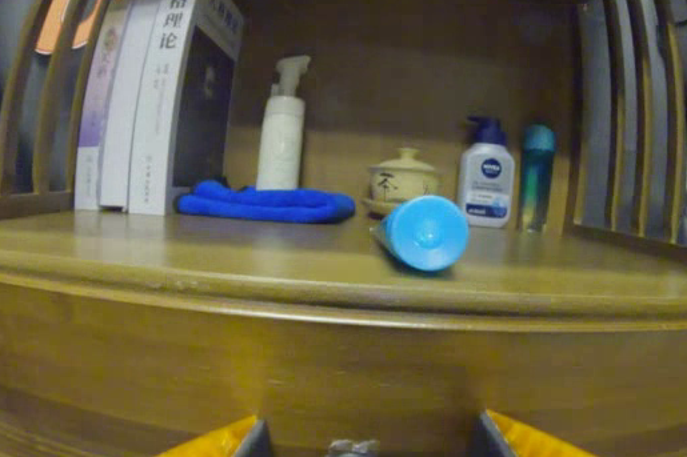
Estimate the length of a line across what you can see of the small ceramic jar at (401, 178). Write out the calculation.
True size ≈ 7.3 cm
Edge pixels: (365, 193), (432, 166)
Size in pixels = √((432 - 365)² + (193 - 166)²) = 72 px
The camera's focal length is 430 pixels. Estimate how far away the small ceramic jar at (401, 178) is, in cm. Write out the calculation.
Depth = focal length × true size / size in pixels = 430 × 7.3 / 72 = 43.6 cm
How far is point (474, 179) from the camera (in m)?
0.45
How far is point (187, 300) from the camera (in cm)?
13.3
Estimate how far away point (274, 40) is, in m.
0.44
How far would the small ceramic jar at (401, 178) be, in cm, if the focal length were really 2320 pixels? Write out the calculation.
Depth = focal length × true size / size in pixels = 2320 × 7.3 / 72 = 235.2 cm
